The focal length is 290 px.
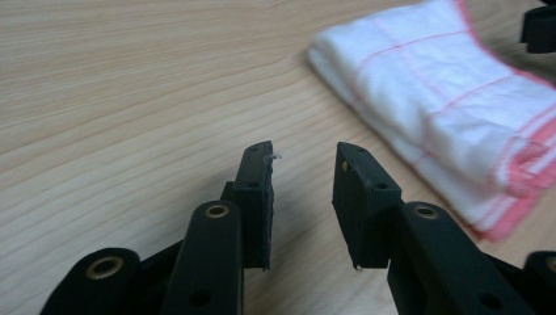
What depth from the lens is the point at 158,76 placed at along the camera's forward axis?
14.5 cm

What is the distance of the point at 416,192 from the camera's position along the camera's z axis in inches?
5.51

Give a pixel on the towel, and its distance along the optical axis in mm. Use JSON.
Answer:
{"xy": [445, 104], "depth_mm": 147}

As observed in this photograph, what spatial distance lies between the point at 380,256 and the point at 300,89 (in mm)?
108

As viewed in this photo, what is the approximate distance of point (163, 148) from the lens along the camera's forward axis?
0.123 m

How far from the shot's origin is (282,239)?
0.113 m

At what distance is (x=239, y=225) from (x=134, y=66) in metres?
0.121

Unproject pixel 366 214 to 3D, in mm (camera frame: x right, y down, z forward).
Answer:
(23, 15, 74)

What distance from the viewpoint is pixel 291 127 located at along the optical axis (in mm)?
145

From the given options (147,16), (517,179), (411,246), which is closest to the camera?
(411,246)

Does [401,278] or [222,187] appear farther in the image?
[222,187]

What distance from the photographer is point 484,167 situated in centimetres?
12.0

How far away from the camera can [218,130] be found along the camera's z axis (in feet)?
0.442

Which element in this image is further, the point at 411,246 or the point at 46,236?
the point at 46,236

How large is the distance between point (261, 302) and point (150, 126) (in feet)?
0.288

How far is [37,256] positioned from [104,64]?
0.306ft

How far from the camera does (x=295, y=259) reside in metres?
0.110

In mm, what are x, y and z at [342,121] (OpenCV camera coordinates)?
(35, -20, 156)
